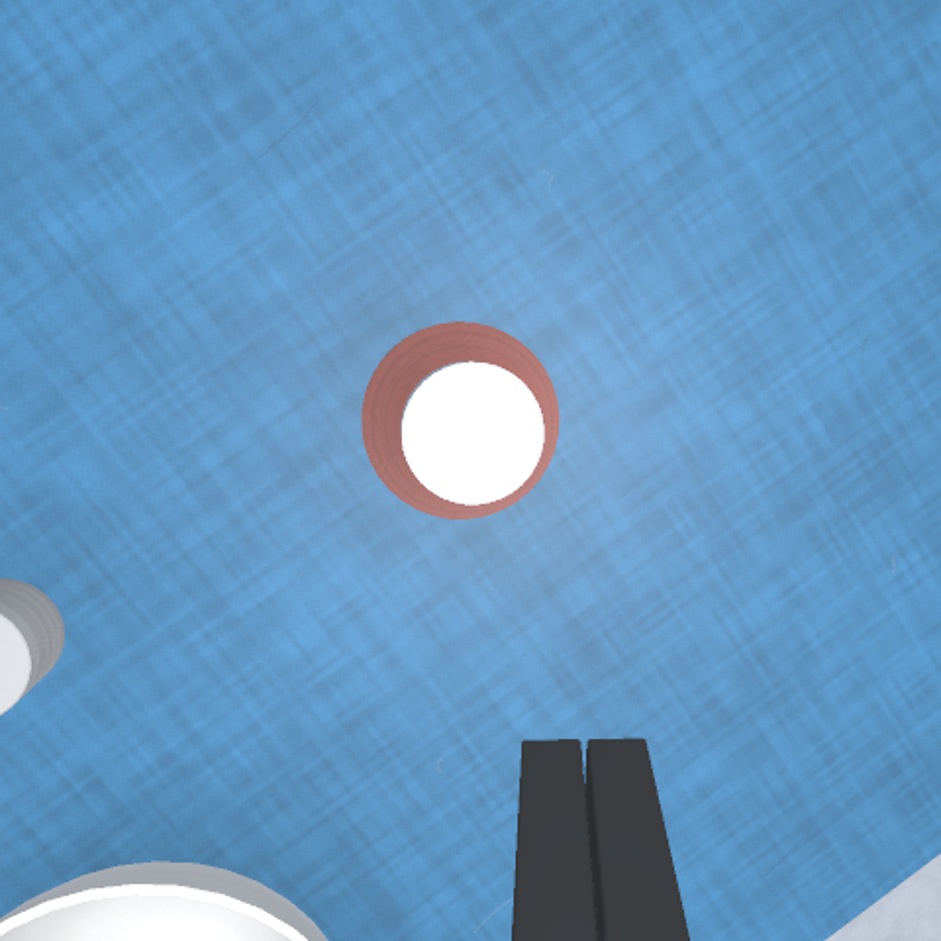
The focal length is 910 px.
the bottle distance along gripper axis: 74 mm
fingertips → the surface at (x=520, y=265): 189 mm
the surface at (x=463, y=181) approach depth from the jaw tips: 198 mm
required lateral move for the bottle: left
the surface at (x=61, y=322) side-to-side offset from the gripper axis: 145 mm to the left
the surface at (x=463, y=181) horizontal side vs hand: left
